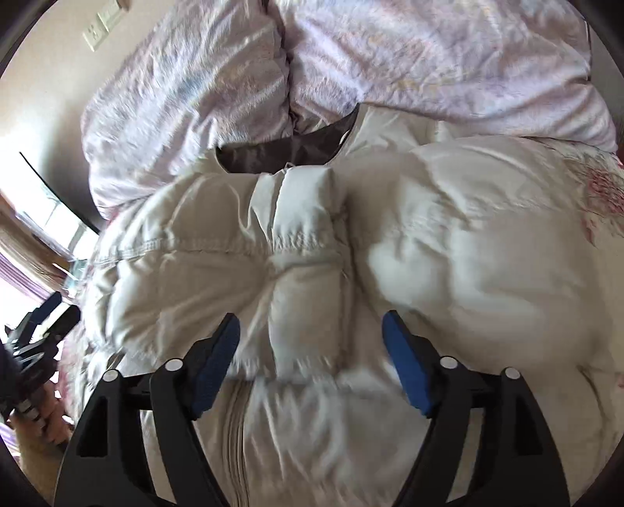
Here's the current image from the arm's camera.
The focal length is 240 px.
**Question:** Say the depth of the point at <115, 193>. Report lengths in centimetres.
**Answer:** About 41.7 centimetres

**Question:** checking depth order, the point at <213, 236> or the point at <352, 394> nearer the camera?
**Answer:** The point at <352, 394>

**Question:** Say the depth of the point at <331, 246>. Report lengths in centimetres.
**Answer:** About 13.9 centimetres

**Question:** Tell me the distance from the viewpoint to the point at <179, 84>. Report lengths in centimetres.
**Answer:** About 26.0 centimetres

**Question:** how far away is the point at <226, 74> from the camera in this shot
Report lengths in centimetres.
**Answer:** About 24.2 centimetres

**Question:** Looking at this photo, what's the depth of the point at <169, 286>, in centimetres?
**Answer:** About 14.7 centimetres

